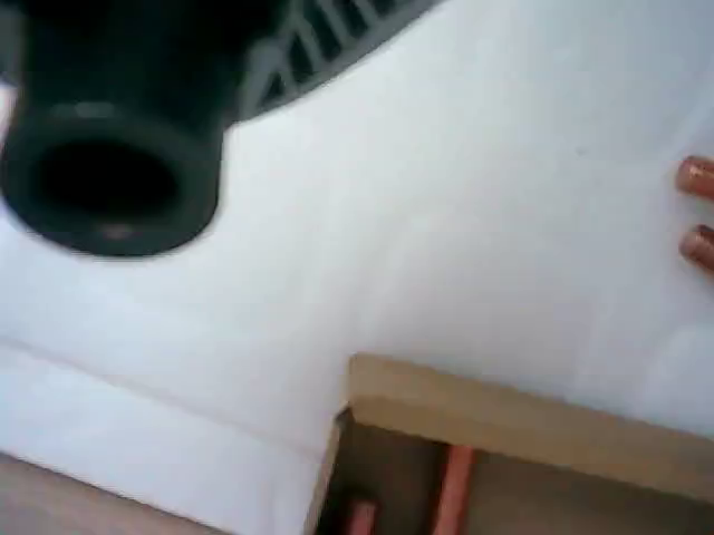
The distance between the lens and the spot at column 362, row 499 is 9 in.
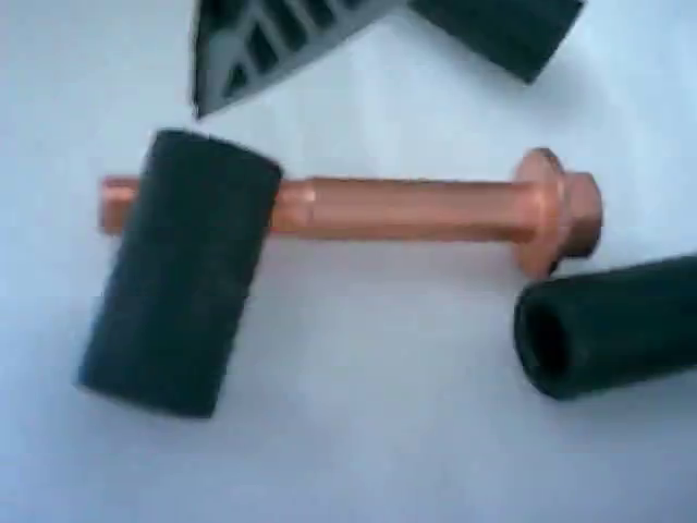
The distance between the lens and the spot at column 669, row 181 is 6 in.
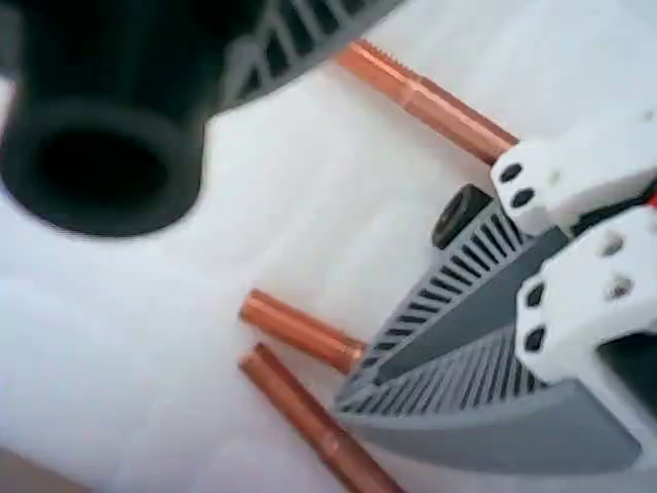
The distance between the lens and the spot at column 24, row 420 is 10 in.
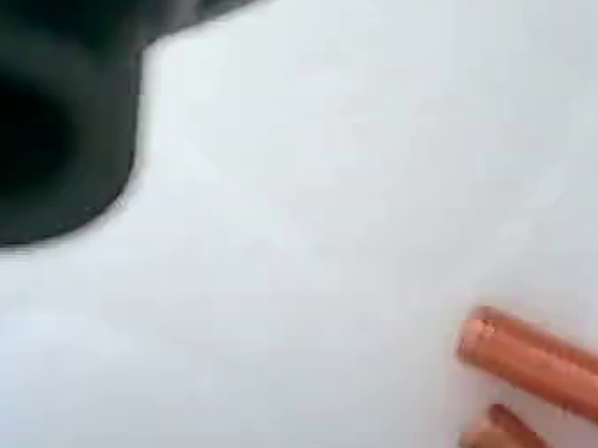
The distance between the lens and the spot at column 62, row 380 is 9 in.
